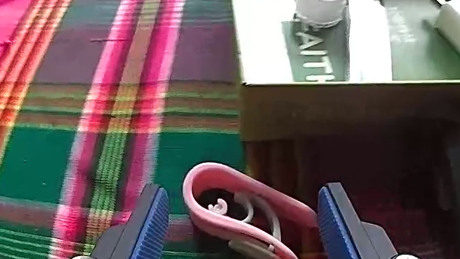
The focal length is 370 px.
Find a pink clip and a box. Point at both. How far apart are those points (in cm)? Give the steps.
Pink clip: pixel (263, 246), depth ~ 12.0 cm
Box: pixel (296, 90), depth ~ 12.8 cm
Gap in the image plane ~ 5.4 cm
Depth gap = 12.8 - 12.0 = 0.8 cm
Distance = sqrt(gap in the image plane**2 + depth gap**2) = sqrt(5.4**2 + 0.8**2) = 5.5 cm
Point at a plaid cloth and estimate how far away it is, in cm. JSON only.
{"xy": [15, 131], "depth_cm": 15.5}
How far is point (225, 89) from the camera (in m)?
0.172
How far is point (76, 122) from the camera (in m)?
0.160
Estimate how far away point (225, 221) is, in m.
0.119
